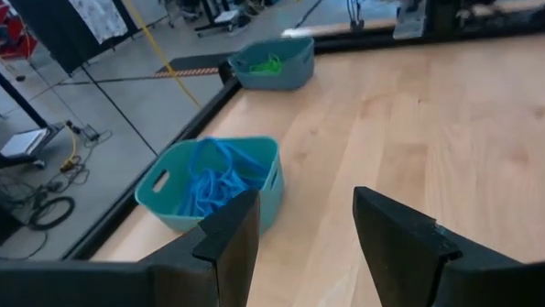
Input: Could you estimate how far the point at (73, 111) is from the camera?
Output: Roughly 3.45 metres.
Input: which of the point at (164, 17) and the point at (219, 289) does the camera see from farther away
Output: It's the point at (164, 17).
Input: How far back from the lens is the point at (42, 87)?
Output: 4.11 metres.
Input: how much further is the point at (75, 126) than the point at (56, 214) from the cam
Output: 1.03 metres farther.
